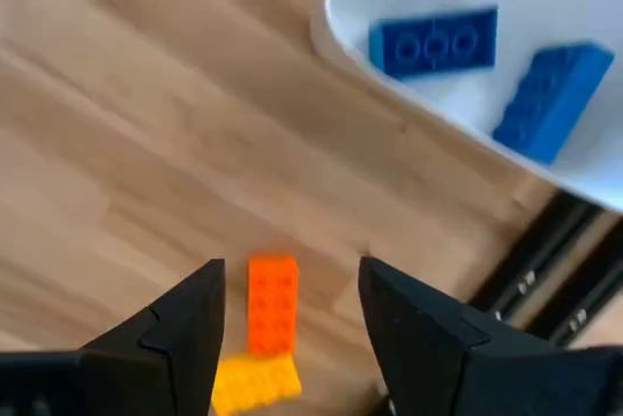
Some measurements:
Relative to the gripper, how far over to the left or right is the yellow-orange block located at x=254, y=385?
Answer: 0.6 in to the left
how far in front of the tool tip is the yellow-orange block located at x=254, y=385, along the approach
A. 2.9 in
B. 4.2 in
Answer: B
how far should the hand go to the side and up or down to be in front of the red-orange block located at x=274, y=303
A. 0.1 in to the left, 3.5 in up
B. 0.1 in to the left, 3.5 in down
Answer: B
Tell me the along-axis distance from the gripper's tips to the red-orange block located at x=274, y=303.
A. 4.5 in
B. 7.1 in
C. 2.8 in
D. 11.3 in
Answer: A
